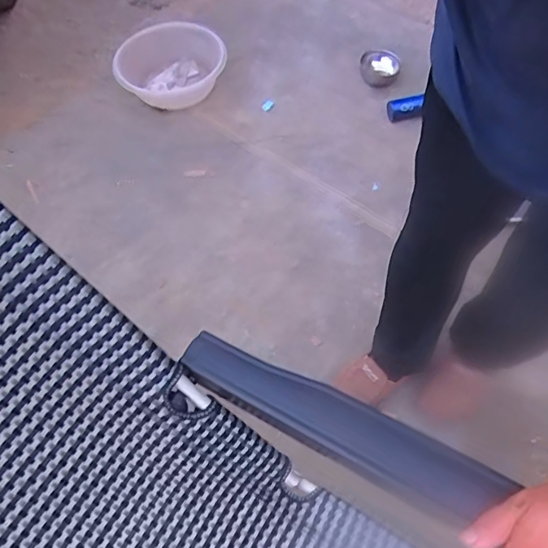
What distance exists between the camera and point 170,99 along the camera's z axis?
1.470 metres

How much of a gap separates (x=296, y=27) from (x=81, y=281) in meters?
1.463

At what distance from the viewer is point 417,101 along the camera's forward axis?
1.360m

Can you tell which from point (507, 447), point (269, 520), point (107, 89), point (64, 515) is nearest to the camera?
point (64, 515)

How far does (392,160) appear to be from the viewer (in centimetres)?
133.5

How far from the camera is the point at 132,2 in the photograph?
1.738m

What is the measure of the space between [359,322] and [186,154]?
711 millimetres

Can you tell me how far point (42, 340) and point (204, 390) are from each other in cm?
18.3

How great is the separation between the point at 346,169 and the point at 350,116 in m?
0.198

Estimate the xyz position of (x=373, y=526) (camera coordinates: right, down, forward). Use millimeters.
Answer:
(125, 316, 613)

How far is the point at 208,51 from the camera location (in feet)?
4.898

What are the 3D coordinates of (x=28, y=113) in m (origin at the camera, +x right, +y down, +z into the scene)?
(-0.747, -0.488, 1.487)

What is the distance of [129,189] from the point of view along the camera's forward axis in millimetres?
1368

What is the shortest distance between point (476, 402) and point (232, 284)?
1.948 feet

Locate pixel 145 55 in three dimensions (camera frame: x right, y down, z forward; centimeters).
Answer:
(-38.9, -65.9, 147.7)

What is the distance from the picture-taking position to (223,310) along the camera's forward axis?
3.725 ft

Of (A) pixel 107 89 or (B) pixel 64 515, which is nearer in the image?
(B) pixel 64 515

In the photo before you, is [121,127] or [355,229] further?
[121,127]

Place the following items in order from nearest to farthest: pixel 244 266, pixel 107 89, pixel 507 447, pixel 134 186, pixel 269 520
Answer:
pixel 269 520, pixel 507 447, pixel 244 266, pixel 134 186, pixel 107 89

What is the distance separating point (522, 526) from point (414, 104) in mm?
1196

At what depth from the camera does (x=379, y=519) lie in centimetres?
61.5

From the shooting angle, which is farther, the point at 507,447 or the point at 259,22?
the point at 259,22

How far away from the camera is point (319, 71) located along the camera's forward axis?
154.5 cm
